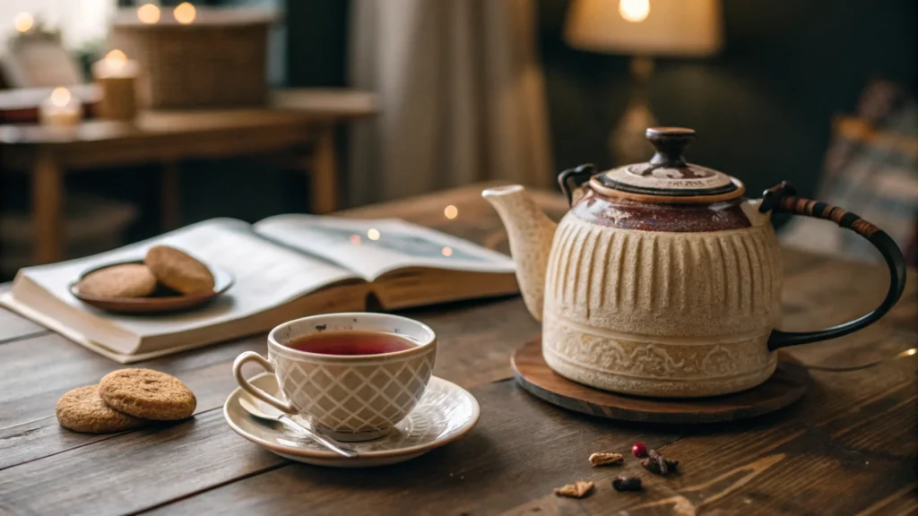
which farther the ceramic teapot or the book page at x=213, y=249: the book page
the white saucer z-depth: 847 millimeters
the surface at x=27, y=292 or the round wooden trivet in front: the round wooden trivet
